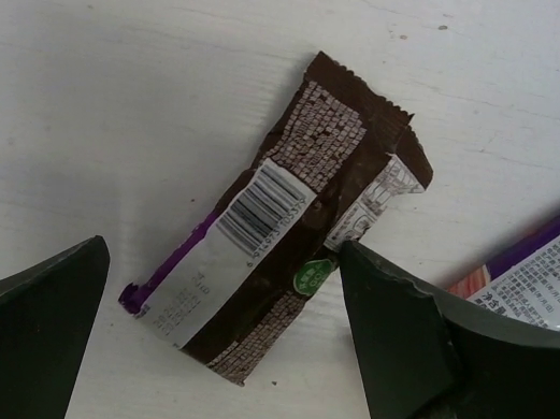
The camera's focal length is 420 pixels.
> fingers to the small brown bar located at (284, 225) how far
2.4 cm
